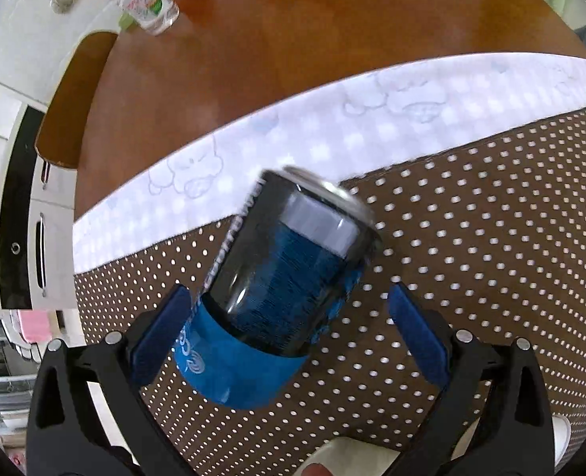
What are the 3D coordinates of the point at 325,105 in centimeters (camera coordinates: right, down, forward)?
(2.4, -9.6, 15.9)

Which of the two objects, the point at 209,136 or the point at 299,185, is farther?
the point at 209,136

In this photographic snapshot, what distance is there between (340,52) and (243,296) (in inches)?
7.76

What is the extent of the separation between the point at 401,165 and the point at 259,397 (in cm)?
15.6

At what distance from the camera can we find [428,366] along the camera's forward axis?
0.071m

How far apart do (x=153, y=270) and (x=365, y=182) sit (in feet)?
0.626

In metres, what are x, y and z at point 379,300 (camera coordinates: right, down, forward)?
(0.053, 0.039, 0.140)

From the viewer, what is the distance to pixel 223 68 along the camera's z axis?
0.193 meters

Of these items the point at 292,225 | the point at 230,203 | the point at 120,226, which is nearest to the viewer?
the point at 292,225

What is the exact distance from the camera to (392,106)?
0.144 meters

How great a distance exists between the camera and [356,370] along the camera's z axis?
140mm

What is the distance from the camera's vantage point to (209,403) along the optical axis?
170 mm

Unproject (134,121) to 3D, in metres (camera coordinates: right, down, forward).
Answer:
(-0.198, -0.141, 0.231)

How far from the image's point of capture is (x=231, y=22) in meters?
0.202

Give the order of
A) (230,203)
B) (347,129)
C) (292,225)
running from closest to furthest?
(292,225), (347,129), (230,203)

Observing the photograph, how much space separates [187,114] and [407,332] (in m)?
0.247

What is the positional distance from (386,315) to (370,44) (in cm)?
21.0

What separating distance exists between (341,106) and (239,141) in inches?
3.22

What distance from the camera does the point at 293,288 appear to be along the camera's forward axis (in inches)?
3.79

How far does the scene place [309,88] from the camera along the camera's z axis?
16.3 centimetres

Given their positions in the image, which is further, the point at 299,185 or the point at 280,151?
the point at 280,151

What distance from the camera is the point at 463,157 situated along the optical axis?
0.128 meters

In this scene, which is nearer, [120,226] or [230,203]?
[230,203]
